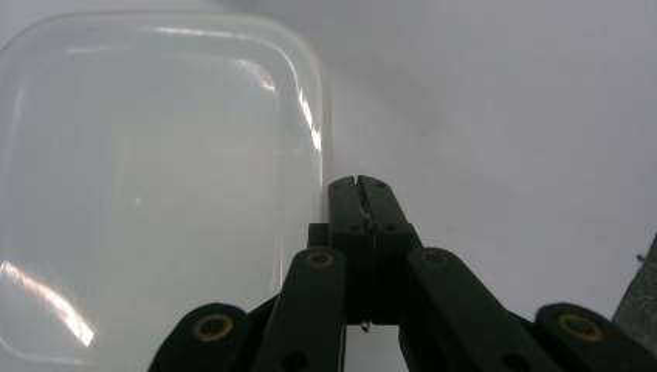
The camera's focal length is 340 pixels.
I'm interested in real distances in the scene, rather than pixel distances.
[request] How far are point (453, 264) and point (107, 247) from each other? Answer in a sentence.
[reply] distance from point (453, 264) to point (107, 247) is roughly 16.9cm
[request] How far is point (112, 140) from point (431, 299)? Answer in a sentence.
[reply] In the real scene, point (112, 140) and point (431, 299) are separated by 18.0cm, point to point.
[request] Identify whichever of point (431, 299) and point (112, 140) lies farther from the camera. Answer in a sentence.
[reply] Ranking point (431, 299) and point (112, 140) by depth, the farther comes out as point (112, 140).
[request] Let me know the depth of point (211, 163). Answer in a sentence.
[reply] The distance from the camera to point (211, 163) is 17.2cm.
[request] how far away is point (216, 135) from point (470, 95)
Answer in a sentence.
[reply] The distance from point (470, 95) to point (216, 135) is 13.3cm.
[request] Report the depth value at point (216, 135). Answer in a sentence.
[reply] Looking through the camera, point (216, 135) is about 17.3cm away.
